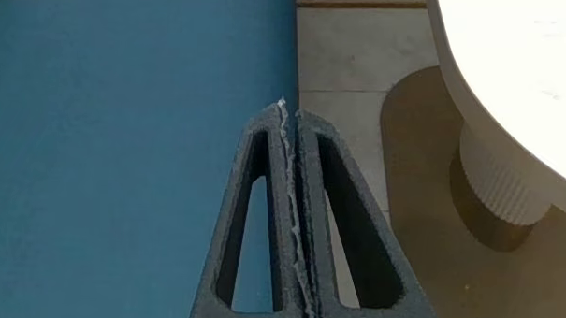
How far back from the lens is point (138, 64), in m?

around 0.826 m

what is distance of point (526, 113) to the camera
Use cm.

around 34.7 cm

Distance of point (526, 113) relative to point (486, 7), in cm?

around 9.5 cm

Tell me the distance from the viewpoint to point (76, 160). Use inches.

around 28.1 in

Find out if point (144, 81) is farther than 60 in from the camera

no

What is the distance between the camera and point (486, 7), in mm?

around 406 mm

